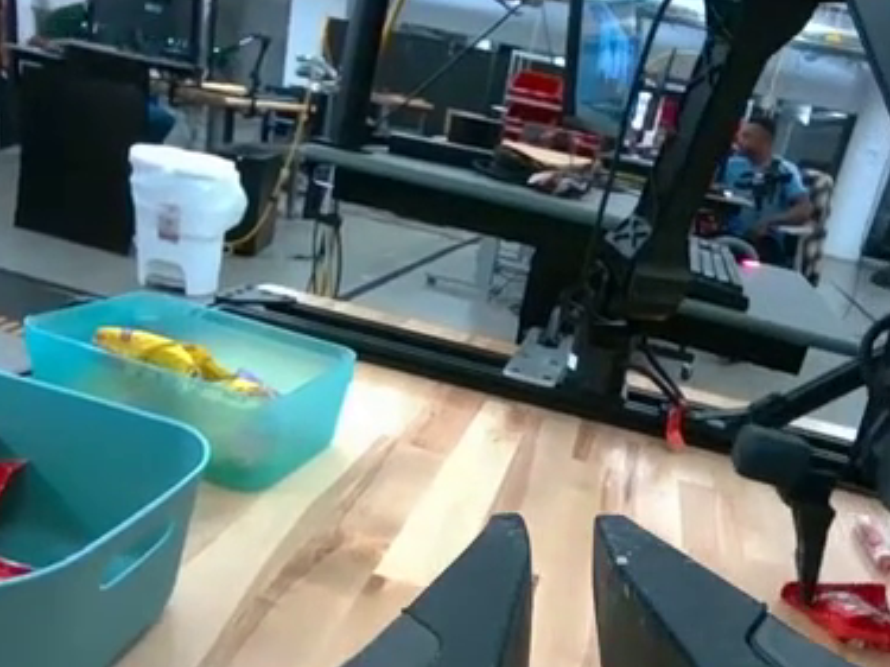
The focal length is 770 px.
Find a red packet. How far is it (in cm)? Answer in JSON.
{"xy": [848, 611], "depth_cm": 46.4}
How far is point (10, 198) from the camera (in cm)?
453.5
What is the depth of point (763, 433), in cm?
46.2
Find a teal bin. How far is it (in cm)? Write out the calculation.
Location: (267, 433)
Opposite edges: (28, 340), (333, 431)
Span in pixels = √((333 - 28)² + (431 - 340)²) = 318 px
Real span ≈ 19.5 cm
Depth = focal length × real span / span in pixels = 770 × 19.5 / 318 = 47.2 cm
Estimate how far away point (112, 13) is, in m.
3.699
